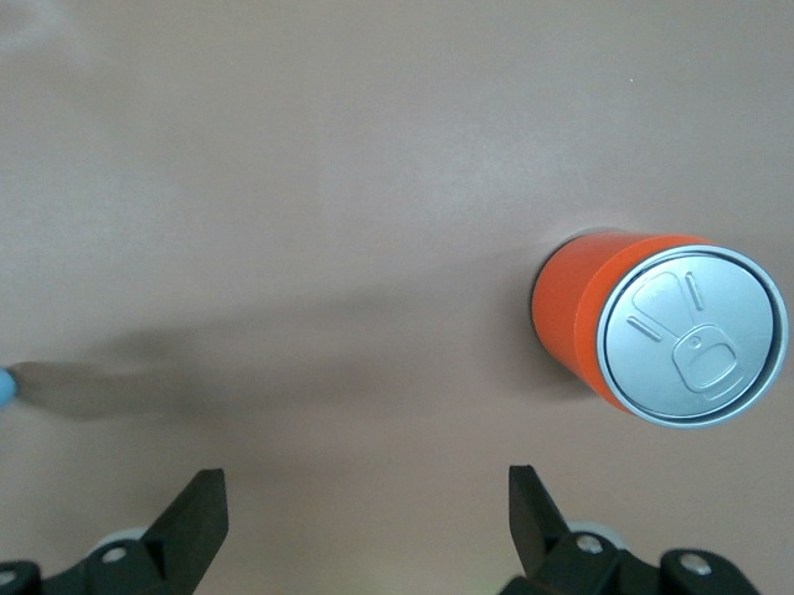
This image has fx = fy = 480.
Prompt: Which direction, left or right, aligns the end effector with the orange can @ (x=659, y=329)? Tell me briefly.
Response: I'd say right.

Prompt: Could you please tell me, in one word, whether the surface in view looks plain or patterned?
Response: Plain.

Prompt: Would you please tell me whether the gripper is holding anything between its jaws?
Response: No, the gripper's jaws are open and empty.

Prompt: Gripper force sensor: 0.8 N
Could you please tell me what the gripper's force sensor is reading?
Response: It reads 0.8 N.

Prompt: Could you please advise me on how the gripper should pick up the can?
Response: Please grip it gently around its sides, keeping it upright and taking care not to squeeze hard enough to dent it.

